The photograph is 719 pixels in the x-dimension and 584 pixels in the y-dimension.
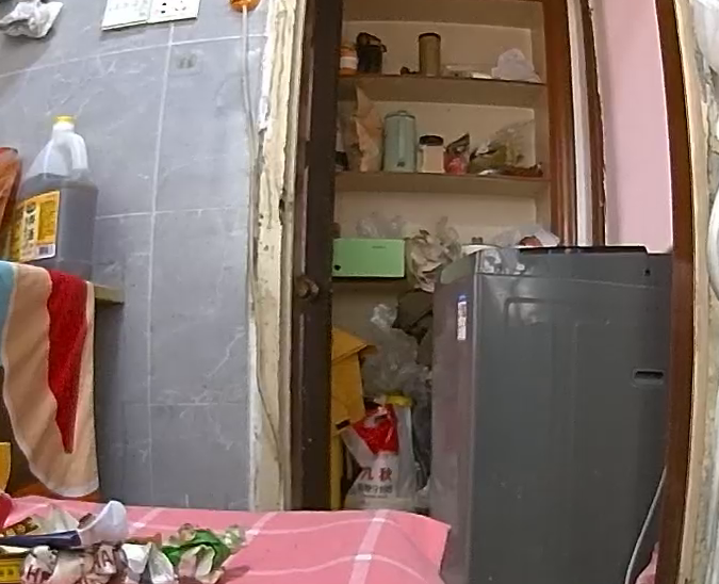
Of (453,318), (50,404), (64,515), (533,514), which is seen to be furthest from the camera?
(453,318)

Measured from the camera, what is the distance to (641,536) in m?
1.209

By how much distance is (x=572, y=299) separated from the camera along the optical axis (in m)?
1.328

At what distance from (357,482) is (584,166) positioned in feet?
4.246

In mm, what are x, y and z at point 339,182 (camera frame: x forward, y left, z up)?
(2320, 74, 392)

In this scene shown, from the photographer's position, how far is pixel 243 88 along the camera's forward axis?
100.6 cm

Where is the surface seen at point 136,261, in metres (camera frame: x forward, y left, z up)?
(0.979, 0.342, 0.059)

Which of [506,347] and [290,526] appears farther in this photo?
[506,347]

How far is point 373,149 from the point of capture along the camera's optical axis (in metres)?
2.315

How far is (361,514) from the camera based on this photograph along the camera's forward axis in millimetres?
526

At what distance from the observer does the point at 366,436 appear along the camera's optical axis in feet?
6.017

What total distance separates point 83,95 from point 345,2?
161.5cm

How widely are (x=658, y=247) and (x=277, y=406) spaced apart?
112.4 cm

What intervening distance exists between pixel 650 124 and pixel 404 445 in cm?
115.5

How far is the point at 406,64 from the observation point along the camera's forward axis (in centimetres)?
239.4

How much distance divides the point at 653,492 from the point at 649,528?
0.262ft

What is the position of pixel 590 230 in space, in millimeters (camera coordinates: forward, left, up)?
(2102, -760, 229)

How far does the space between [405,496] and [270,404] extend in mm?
985

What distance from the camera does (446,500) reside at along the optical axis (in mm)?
1542

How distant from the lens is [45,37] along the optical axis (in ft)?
3.372

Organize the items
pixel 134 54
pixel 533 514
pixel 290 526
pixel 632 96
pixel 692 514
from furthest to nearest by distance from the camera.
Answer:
pixel 632 96, pixel 533 514, pixel 134 54, pixel 692 514, pixel 290 526

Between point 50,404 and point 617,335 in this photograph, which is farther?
point 617,335

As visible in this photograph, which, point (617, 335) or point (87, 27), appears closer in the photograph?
point (87, 27)
